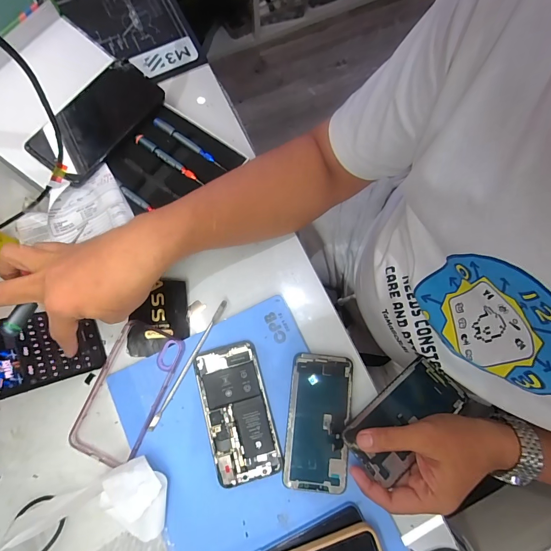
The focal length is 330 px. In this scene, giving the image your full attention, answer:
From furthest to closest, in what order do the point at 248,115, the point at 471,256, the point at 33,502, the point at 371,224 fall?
the point at 248,115 → the point at 371,224 → the point at 33,502 → the point at 471,256

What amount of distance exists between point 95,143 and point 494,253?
45.1 centimetres

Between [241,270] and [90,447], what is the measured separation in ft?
0.845

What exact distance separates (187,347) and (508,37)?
38.4cm

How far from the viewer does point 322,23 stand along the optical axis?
148.9 centimetres

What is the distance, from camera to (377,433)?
0.337 m

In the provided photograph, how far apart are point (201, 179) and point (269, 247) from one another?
12.0cm

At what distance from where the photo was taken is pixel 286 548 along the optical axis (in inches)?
13.04

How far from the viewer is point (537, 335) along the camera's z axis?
262mm

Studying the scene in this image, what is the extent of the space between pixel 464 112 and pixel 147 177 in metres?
0.348

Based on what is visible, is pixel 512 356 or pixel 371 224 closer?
pixel 512 356

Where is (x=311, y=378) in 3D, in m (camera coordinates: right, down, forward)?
(0.040, 0.117, 0.374)

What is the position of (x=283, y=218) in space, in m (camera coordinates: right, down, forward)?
(0.010, -0.065, 0.377)

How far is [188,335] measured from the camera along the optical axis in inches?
15.38

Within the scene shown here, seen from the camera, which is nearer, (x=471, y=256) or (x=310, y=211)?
(x=471, y=256)

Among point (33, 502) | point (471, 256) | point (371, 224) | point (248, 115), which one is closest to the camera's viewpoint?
point (471, 256)

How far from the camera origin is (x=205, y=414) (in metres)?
0.364

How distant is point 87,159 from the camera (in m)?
0.411

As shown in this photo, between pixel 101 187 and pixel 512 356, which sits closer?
pixel 512 356

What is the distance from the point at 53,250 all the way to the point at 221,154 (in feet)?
0.720

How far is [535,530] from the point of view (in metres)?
0.381

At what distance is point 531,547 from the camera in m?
0.364

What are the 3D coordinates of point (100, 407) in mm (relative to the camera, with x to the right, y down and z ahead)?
(-199, 150, 374)
